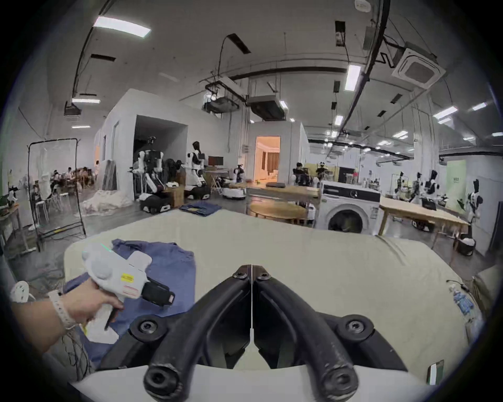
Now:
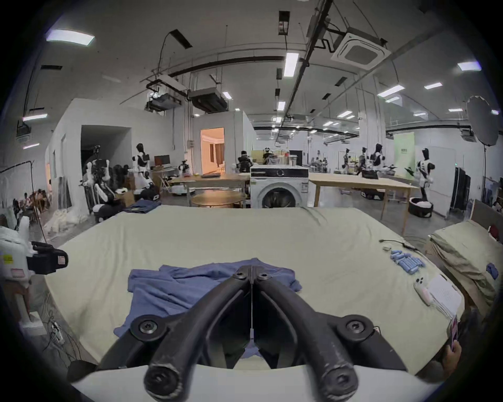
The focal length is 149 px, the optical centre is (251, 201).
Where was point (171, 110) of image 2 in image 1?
[228, 113]
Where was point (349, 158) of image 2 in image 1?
[402, 182]
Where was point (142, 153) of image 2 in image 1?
[198, 151]
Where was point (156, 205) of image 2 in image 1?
[217, 208]
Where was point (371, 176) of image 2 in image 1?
[430, 206]
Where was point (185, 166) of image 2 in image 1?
[240, 171]
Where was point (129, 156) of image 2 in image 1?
[184, 152]
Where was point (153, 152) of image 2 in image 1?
[208, 152]
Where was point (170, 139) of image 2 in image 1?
[225, 142]
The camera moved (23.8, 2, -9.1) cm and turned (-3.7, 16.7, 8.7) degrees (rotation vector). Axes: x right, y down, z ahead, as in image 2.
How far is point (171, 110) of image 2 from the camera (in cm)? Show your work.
Match in image 1: (228, 113)
Lens distortion: too large to triangulate
Estimated depth ≈ 493.3 cm
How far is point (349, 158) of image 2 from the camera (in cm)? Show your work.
Match in image 1: (402, 182)
Lens distortion: too large to triangulate
Estimated depth ≈ 519.5 cm
